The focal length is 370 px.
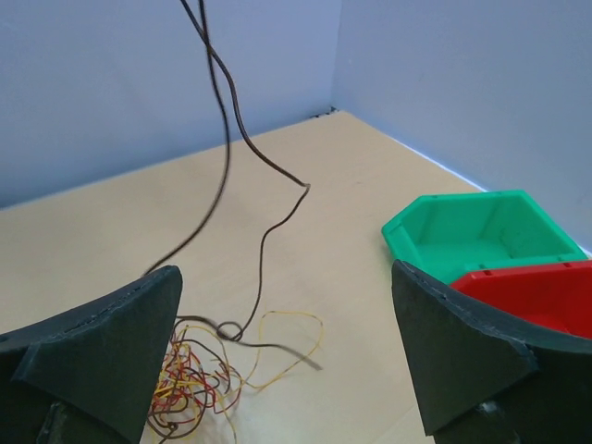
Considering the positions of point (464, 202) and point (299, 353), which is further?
point (464, 202)

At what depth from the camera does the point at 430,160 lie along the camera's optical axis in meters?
0.653

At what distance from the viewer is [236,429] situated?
0.309 m

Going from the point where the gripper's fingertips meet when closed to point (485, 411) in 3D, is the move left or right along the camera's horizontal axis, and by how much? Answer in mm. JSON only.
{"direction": "right", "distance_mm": 45}

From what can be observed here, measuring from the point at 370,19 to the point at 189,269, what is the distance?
0.540m

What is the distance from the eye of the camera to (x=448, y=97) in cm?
58.9

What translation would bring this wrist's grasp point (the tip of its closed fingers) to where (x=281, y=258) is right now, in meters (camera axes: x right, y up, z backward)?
(-0.015, -0.023, -0.310)

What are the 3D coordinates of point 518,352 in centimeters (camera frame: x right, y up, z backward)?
(3.9, -2.3, -6.4)

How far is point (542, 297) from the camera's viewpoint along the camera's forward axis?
1.271ft

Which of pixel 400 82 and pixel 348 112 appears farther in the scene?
pixel 348 112

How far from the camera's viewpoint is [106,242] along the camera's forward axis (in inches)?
18.28

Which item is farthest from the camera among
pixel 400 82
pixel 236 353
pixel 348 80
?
pixel 348 80

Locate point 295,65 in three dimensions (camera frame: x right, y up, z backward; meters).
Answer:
(-0.004, 0.310, -0.709)

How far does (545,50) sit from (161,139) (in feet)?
1.892

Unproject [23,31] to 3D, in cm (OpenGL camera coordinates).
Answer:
(-33.7, 23.7, -44.5)

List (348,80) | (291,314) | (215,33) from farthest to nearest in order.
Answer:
(348,80) > (215,33) > (291,314)

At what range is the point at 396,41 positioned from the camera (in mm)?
626

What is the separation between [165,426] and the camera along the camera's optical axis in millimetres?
306

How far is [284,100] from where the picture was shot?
29.16 inches

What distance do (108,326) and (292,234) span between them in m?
0.402

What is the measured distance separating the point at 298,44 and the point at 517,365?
28.41 inches

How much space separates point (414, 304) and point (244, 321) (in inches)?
11.55

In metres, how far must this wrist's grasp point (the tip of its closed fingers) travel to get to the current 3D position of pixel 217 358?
0.246

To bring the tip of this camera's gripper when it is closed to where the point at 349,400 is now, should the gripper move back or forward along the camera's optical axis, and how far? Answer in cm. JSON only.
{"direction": "forward", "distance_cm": 18.2}

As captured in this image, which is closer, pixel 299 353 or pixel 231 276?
pixel 299 353

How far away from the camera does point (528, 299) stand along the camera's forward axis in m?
0.385

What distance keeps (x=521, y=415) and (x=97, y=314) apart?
3.79 inches
